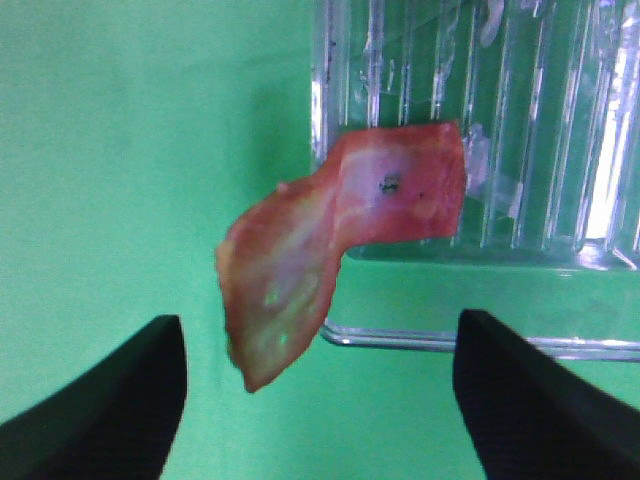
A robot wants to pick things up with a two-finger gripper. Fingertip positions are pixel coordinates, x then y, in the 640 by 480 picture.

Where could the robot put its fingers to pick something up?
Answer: [[207, 245], [359, 258]]

